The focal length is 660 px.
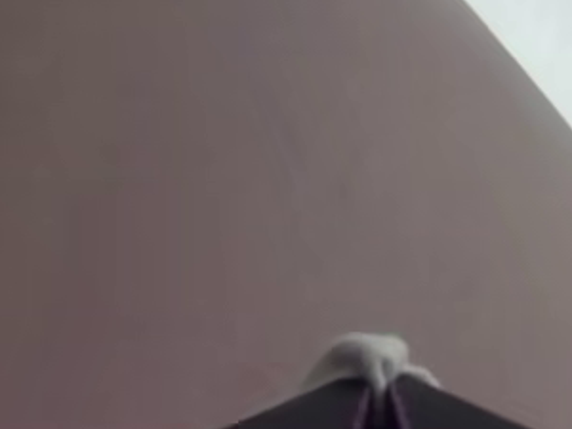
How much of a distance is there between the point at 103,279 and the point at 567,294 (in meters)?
0.288

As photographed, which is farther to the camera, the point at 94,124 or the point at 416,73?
the point at 416,73

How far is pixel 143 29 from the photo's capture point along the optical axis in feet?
0.761

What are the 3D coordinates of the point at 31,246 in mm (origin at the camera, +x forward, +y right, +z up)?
(201, -82, -10)

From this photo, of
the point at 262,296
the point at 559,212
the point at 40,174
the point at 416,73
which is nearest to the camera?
the point at 40,174

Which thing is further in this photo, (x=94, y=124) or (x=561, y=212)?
(x=561, y=212)

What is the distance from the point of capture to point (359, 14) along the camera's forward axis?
0.297 metres

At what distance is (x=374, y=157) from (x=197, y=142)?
0.292 ft

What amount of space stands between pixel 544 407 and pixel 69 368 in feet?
0.907

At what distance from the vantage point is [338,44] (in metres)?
0.287

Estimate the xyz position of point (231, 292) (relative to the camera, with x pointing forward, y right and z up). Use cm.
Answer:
(24.3, -2.0, -2.9)

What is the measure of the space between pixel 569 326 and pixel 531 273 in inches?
2.14

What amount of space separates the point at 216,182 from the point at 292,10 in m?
0.086

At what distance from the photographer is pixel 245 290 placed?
246 mm

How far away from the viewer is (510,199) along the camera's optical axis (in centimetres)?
35.1

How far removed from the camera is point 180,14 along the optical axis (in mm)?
241

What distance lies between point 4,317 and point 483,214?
9.52 inches

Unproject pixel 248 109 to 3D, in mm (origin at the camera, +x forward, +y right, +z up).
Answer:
(255, -15, 41)

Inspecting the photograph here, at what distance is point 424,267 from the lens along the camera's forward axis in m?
0.305

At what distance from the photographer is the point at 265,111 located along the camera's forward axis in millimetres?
261

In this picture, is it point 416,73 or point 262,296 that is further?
point 416,73

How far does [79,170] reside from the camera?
213mm

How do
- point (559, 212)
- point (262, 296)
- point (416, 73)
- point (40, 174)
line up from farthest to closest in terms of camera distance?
point (559, 212)
point (416, 73)
point (262, 296)
point (40, 174)
